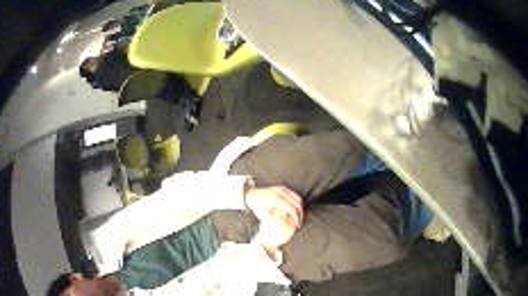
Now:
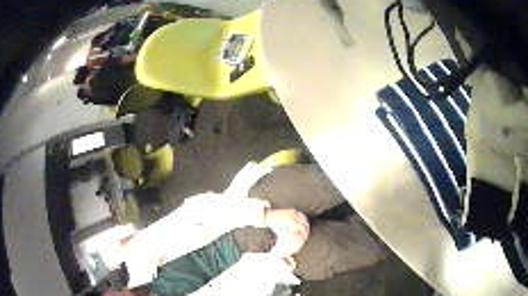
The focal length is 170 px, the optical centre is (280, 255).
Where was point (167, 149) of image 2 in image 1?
[174, 139]
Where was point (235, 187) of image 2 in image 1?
[219, 165]
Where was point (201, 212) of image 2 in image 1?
[175, 192]
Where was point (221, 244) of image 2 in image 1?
[198, 230]
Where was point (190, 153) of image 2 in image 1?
[195, 142]
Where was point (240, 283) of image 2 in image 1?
[214, 280]
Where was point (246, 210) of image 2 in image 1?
[223, 188]
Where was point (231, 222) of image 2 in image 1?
[205, 203]
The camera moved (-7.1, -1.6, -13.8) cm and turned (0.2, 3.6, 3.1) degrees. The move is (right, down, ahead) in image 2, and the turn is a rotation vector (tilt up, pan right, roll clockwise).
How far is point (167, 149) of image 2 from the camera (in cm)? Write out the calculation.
In image 1: (174, 139)
Lens distortion: too large to triangulate
Estimated depth ≈ 186.5 cm
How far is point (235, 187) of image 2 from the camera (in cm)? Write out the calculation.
In image 1: (219, 165)
Lens distortion: too large to triangulate
Estimated depth ≈ 60.1 cm
